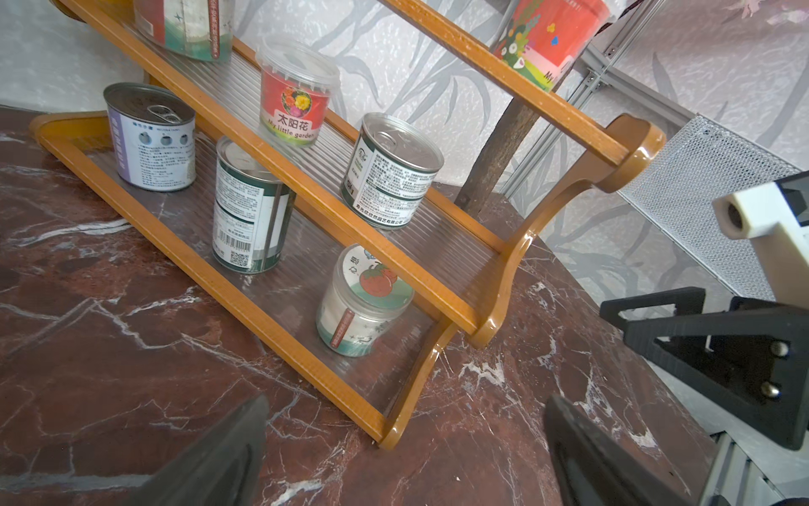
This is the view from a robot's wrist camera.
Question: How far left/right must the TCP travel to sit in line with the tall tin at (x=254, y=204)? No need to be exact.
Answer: Approximately 5 in left.

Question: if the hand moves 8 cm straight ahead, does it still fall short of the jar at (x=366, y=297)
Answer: yes

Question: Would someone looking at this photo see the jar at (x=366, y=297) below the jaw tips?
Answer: No.

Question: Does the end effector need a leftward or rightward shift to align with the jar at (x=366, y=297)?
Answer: The jar at (x=366, y=297)? left.

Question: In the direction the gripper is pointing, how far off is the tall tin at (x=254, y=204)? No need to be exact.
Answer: Roughly 7 in.

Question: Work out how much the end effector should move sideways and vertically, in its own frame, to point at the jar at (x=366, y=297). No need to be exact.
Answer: It's 1 in left and 3 in down.

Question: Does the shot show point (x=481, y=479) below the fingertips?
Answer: Yes.

